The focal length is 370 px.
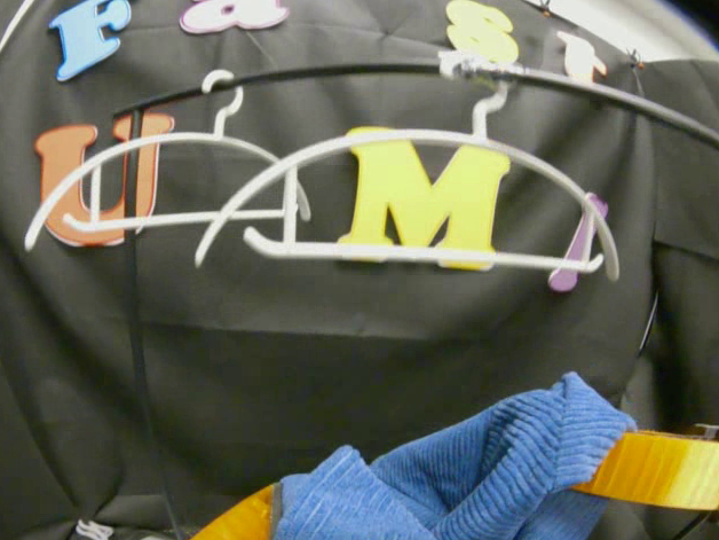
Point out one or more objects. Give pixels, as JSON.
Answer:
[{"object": "blue cloth", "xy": [468, 482]}, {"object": "black rail", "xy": [594, 92]}]

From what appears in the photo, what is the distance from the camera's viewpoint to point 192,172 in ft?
1.97

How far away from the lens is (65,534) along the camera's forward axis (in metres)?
0.55

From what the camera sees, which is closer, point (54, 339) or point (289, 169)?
point (289, 169)

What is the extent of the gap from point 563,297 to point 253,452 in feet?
2.67

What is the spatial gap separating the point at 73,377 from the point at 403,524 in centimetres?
85.5

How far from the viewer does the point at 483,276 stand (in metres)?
0.72

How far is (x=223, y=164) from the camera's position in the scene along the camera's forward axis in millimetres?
612

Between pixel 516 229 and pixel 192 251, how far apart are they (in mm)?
634

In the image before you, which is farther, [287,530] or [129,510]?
[129,510]

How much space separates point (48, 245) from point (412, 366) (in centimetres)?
80.5

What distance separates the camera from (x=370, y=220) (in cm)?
67.1

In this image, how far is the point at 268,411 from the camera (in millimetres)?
683

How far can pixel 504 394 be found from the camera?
2.560ft

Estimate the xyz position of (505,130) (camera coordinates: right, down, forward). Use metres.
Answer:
(0.315, -0.341, 0.678)

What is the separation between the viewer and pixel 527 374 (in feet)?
2.53

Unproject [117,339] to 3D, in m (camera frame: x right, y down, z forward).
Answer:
(-0.492, 0.148, 0.615)

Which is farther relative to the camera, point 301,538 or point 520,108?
point 520,108
